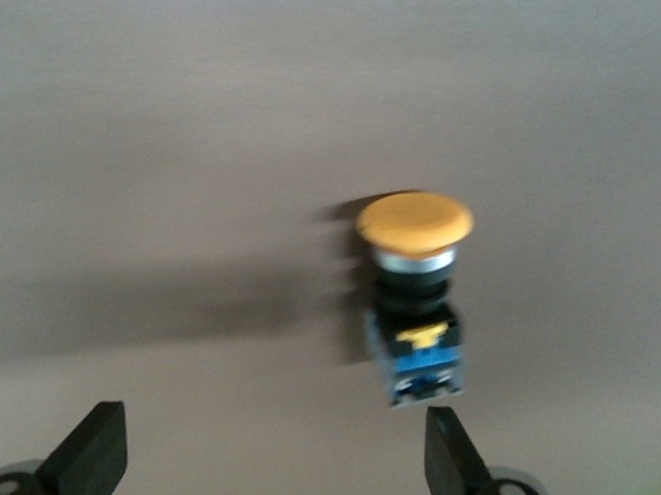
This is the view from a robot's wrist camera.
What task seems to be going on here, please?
The gripper seems to be approaching an object, probably to pick it up.
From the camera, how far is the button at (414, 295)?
18.9 cm
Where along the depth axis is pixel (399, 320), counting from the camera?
19.5 cm
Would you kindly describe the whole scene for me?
A push-button switch with a yellow-orange cap and a blue and black lower body is seen against a plain greyish surface, with shadows to its left. Two dark gripper fingers reach in from the bottom edge of the picture. The image is somewhat blurry.
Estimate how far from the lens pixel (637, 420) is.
30.2 cm
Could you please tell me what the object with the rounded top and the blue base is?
It looks like a mushroom-head push-button switch.
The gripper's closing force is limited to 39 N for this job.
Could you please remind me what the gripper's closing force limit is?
The closing force is limited to 39 N.
